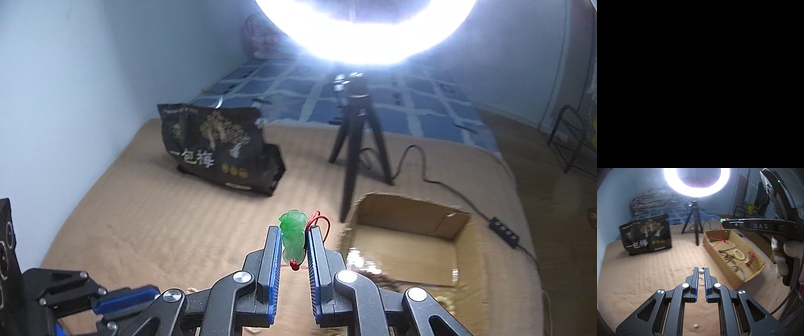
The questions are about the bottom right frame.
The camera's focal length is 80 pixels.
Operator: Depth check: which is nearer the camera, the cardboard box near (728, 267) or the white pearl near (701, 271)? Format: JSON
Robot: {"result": "white pearl"}
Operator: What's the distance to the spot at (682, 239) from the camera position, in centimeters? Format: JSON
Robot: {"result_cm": 39.2}
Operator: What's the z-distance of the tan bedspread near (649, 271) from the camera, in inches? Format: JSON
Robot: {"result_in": 9.2}
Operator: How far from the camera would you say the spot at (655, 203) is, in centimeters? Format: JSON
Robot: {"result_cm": 75.4}
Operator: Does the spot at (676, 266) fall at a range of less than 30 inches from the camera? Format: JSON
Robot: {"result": true}
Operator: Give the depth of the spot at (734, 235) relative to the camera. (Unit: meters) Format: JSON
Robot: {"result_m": 0.385}
